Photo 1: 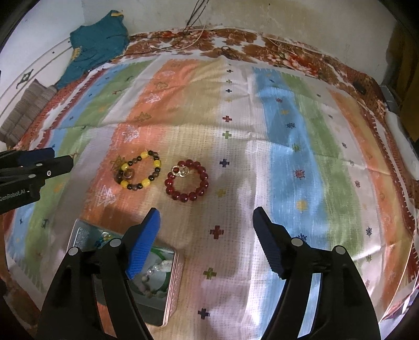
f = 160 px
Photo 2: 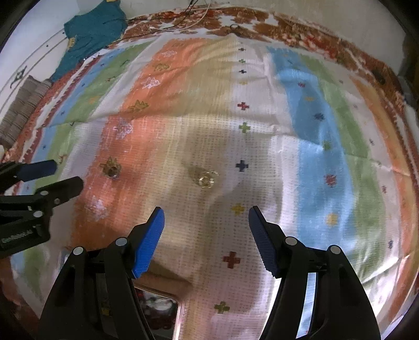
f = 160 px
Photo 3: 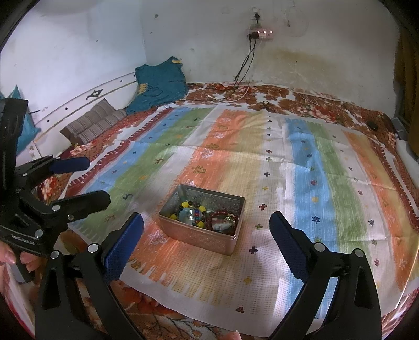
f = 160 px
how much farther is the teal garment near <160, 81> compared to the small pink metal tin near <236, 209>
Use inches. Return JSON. {"estimate_in": 27.6}
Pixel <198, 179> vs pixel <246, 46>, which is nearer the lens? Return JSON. {"estimate": "pixel <198, 179>"}
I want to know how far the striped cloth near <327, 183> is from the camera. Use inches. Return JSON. {"estimate_in": 14.6}
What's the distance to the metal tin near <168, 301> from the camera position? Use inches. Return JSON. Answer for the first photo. {"estimate_in": 4.4}
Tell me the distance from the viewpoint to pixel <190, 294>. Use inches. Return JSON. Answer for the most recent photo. {"estimate_in": 7.8}
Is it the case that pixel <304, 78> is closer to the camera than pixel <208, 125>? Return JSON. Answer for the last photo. {"estimate": false}
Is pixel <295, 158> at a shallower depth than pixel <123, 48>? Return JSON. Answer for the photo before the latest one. {"estimate": true}
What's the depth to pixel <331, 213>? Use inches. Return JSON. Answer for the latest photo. {"estimate_in": 11.9}
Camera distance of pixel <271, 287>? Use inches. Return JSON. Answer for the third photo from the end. {"estimate_in": 6.6}
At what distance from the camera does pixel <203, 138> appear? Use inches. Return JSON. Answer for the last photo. {"estimate_in": 23.1}
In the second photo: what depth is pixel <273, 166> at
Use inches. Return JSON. {"estimate_in": 7.7}
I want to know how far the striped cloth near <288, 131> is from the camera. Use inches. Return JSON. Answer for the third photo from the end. {"estimate_in": 12.1}
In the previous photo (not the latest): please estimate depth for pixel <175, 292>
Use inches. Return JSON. {"estimate_in": 4.1}
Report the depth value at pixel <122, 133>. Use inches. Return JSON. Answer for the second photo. {"estimate_in": 9.1}
